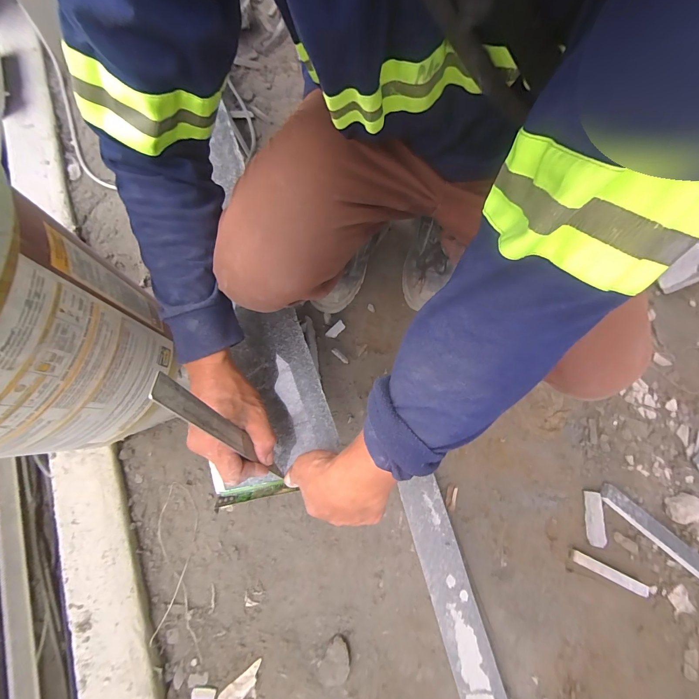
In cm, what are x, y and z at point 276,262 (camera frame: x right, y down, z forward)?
(-6.8, -8.2, 29.6)

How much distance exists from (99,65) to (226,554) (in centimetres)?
68.8

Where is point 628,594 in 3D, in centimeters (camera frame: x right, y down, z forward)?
(49.3, 43.4, 55.8)

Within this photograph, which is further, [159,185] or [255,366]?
[255,366]

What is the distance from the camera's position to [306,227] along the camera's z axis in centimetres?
30.7

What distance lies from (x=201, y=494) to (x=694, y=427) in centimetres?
100.5

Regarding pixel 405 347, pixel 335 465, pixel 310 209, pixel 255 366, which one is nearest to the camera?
pixel 405 347

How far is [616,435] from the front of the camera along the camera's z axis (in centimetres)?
64.0

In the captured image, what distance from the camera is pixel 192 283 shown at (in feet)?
1.091

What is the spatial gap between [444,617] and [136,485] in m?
0.607

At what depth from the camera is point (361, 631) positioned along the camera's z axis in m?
0.554

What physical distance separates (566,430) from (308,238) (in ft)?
2.161

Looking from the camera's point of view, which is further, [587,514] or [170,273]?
[587,514]

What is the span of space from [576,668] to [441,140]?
849mm

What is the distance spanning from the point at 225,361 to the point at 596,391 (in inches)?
16.50

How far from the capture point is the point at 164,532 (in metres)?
0.586

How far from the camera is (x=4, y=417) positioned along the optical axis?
0.270 metres

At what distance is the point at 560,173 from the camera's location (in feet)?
0.449

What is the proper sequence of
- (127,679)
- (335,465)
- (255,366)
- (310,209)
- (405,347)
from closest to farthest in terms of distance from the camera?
(405,347)
(335,465)
(310,209)
(255,366)
(127,679)

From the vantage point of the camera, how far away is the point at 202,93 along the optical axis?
0.268 metres

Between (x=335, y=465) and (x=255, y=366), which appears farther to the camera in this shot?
(x=255, y=366)

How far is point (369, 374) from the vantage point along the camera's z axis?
66.7 centimetres

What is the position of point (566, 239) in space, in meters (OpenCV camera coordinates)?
(0.107, -0.054, 0.155)
